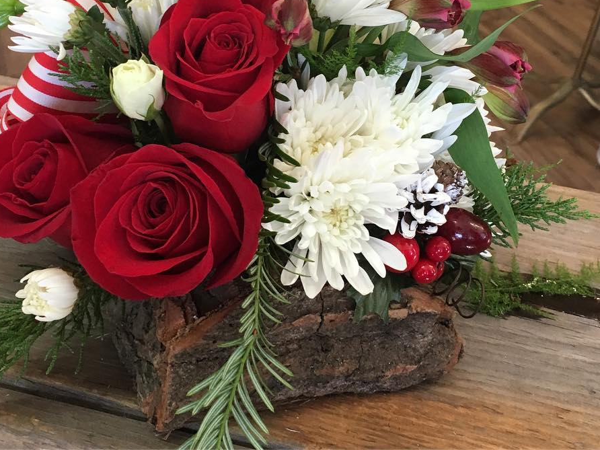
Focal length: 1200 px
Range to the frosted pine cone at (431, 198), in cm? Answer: 70.2 cm or so.
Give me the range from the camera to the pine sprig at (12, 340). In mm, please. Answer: Around 709 mm.
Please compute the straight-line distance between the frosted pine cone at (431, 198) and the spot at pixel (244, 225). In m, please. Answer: My estimate is 0.122 m.
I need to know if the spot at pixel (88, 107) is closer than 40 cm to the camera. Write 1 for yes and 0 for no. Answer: 0
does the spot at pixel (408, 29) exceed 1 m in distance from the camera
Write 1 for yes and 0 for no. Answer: 0
